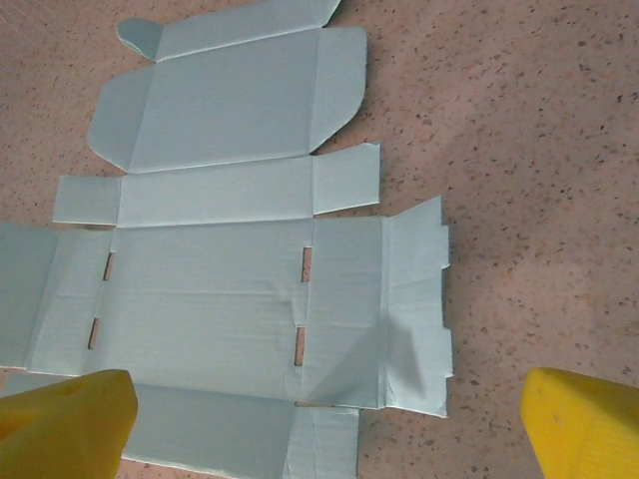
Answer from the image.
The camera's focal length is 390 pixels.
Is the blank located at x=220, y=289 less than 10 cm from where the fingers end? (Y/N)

N

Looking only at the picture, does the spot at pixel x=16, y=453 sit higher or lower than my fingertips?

lower

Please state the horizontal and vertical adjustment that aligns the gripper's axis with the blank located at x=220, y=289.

6.3 cm left, 5.7 cm down

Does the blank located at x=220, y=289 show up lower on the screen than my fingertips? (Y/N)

N

